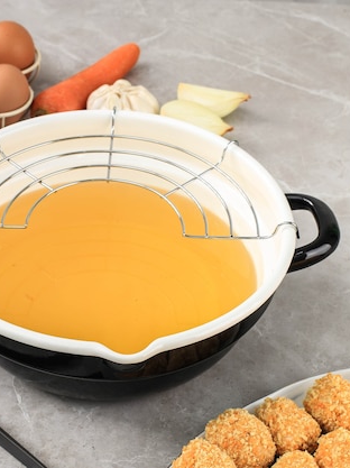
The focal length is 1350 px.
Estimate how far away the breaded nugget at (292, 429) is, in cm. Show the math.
Edges: (258, 407), (313, 451)
Physical size: about 4.3 cm
Apparent size = sqrt((313 - 258)^2 + (451 - 407)^2) = 70 px
Distance = focal length * physical size / apparent size = 1350 * 4.3 / 70 = 82.9 cm
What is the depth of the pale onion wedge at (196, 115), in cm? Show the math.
Edges: (162, 105), (232, 129)
Physical size: about 5.9 cm
Apparent size = sqrt((232 - 162)^2 + (129 - 105)^2) = 74 px
Distance = focal length * physical size / apparent size = 1350 * 5.9 / 74 = 107.6 cm
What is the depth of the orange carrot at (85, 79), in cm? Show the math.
Edges: (30, 115), (140, 52)
Physical size: about 10.5 cm
Apparent size = sqrt((140 - 30)^2 + (115 - 52)^2) = 127 px
Distance = focal length * physical size / apparent size = 1350 * 10.5 / 127 = 111.6 cm
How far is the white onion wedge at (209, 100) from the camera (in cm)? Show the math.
Edges: (177, 86), (250, 98)
Physical size: about 6.1 cm
Apparent size = sqrt((250 - 177)^2 + (98 - 86)^2) = 74 px
Distance = focal length * physical size / apparent size = 1350 * 6.1 / 74 = 111.3 cm
